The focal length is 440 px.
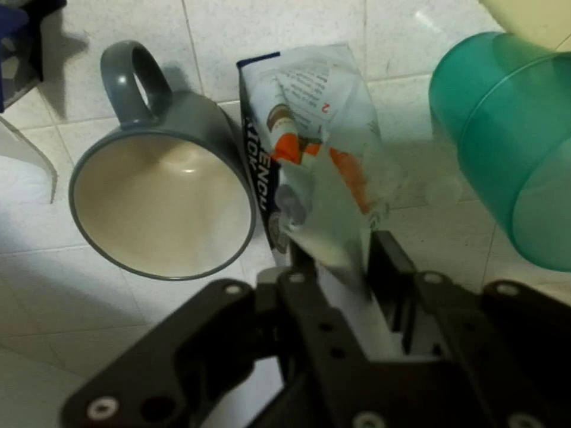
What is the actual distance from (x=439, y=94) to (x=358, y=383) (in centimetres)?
24.2

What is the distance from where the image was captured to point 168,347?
3.74 inches

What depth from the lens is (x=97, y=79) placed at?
0.283m

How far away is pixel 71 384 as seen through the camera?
0.461m

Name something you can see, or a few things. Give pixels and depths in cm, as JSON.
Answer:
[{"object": "translucent green tumbler", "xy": [529, 149], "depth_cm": 18.4}, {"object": "grey mug", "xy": [160, 208], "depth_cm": 27.4}]

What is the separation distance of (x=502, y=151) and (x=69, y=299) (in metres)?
0.380

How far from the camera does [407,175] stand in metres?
0.342

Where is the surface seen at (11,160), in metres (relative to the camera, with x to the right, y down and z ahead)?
(-0.200, -0.039, 0.307)

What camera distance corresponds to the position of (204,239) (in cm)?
25.6

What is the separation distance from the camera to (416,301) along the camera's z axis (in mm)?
127

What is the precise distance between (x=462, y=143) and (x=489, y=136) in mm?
26

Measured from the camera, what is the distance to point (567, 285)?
42.1cm

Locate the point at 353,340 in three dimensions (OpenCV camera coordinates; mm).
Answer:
(14, 27, 94)

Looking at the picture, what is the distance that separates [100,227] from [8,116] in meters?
0.127

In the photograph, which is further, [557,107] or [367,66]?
[367,66]

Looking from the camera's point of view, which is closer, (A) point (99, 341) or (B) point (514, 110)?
(B) point (514, 110)

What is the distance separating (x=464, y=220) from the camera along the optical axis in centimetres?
36.9

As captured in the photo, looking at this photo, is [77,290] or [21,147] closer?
[21,147]
